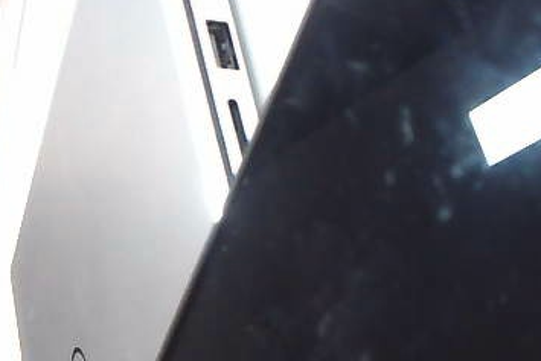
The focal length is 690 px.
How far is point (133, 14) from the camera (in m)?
0.175
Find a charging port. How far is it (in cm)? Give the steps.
Position in the image: (220, 31)
Edge pixels: (216, 21), (228, 67)
Size in pixels = √((228 - 216)² + (67 - 21)²) = 48 px
Real size ≈ 1.2 cm
Distance = focal length · real size / size in pixels = 690 · 1.2 / 48 = 17.2 cm
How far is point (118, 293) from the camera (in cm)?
20.7
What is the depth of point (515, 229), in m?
0.085
